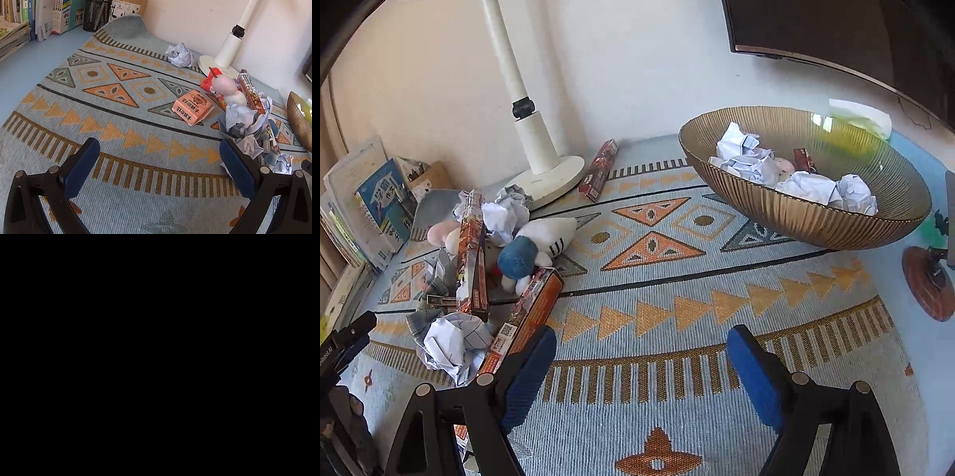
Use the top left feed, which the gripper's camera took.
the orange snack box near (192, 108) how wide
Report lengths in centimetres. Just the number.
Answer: 4.7
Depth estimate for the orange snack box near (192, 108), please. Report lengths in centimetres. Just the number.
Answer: 19.9
